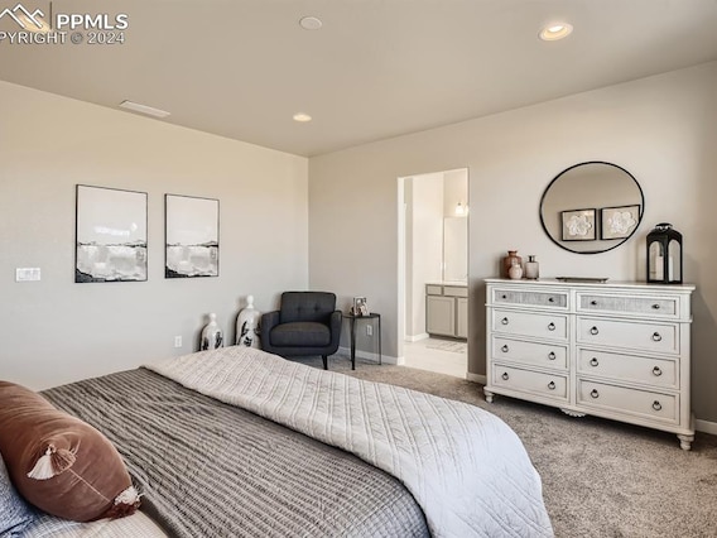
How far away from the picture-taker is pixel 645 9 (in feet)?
7.62

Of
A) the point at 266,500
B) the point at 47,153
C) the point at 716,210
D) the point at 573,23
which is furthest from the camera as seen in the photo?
the point at 47,153

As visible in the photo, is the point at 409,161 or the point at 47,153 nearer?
the point at 47,153

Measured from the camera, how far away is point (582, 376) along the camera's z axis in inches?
123

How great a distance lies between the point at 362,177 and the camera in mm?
5224

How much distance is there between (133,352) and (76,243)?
116cm

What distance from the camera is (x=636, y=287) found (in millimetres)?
2846

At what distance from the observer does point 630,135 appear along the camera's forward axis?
3281 millimetres

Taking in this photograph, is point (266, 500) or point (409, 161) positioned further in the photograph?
point (409, 161)

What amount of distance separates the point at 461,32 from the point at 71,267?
12.1ft

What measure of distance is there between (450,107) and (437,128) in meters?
0.60

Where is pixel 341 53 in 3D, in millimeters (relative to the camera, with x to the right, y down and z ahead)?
(-114, -1476, 2887)

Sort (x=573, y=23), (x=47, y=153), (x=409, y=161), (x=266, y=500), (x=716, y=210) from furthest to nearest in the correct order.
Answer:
(x=409, y=161), (x=47, y=153), (x=716, y=210), (x=573, y=23), (x=266, y=500)

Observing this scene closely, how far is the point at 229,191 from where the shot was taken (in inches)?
197

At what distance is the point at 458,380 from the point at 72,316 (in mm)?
3690

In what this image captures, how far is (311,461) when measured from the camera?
132cm

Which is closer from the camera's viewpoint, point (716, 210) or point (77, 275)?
point (716, 210)

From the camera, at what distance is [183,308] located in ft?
15.1

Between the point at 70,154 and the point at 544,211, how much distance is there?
4.26 m

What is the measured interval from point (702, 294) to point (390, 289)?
2929mm

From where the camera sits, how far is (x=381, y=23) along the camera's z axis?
252 centimetres

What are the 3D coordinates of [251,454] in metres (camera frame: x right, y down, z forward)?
(-0.35, 0.60, 1.38)

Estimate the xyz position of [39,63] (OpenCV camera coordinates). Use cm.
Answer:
(-229, -147, 311)
